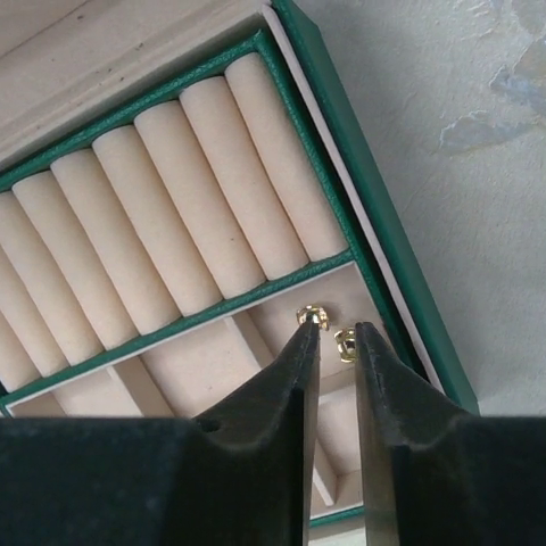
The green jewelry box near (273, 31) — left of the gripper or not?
yes
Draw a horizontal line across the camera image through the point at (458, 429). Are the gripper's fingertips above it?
Yes.
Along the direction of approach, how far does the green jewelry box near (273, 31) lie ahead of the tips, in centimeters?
The green jewelry box near (273, 31): 5 cm.
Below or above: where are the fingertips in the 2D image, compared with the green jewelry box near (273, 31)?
The fingertips appear below the green jewelry box near (273, 31) in the 2D image.
